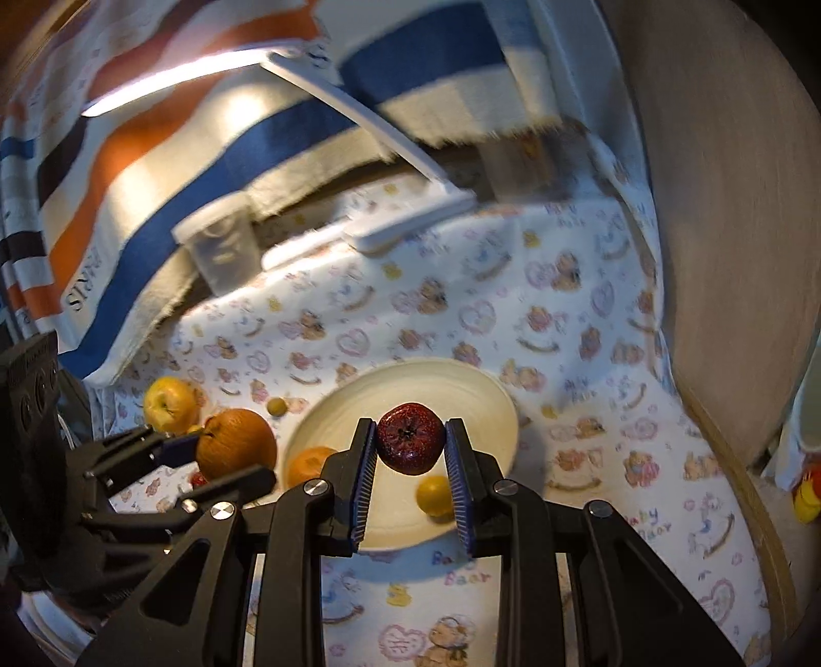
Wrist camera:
The true width of the dark red fruit at x=409, y=431 is 3 cm.
The real-world distance between the bear-print cloth at x=548, y=297 and the small yellow fruit at x=434, y=501 is approximately 20 cm.
In camera coordinates, the bear-print cloth has a depth of 27 cm.
From the dark red fruit at x=409, y=431 to the cream plate at x=451, y=388 it is 18 cm.
